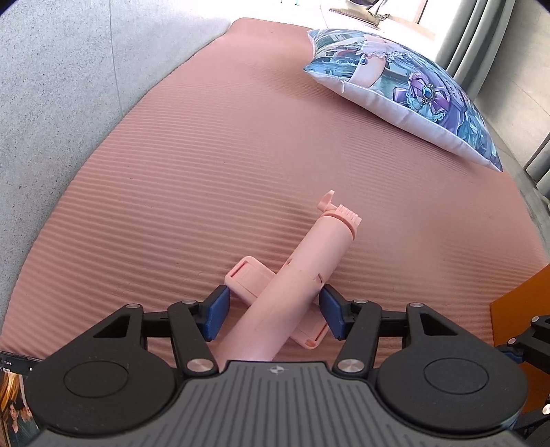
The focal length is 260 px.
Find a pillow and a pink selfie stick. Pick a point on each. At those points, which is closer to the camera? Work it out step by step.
Pillow: pixel (375, 72), depth ≈ 25.6 cm
Pink selfie stick: pixel (274, 315), depth ≈ 12.6 cm
Depths: 12.6 < 25.6
Closer to the camera: pink selfie stick
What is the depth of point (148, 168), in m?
0.217
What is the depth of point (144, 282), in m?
0.159
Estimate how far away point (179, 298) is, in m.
0.159
